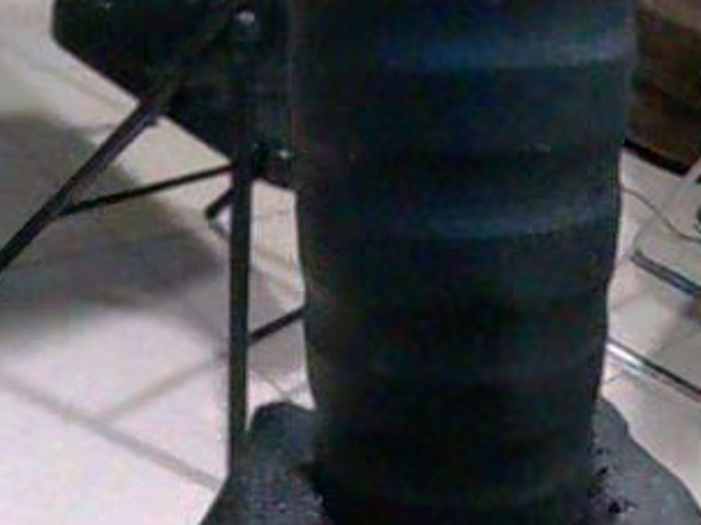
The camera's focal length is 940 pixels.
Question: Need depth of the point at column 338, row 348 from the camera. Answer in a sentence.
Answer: That's 65 mm.

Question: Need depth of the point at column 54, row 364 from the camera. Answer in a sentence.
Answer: That's 1017 mm.

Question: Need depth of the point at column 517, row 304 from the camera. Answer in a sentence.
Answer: That's 61 mm.

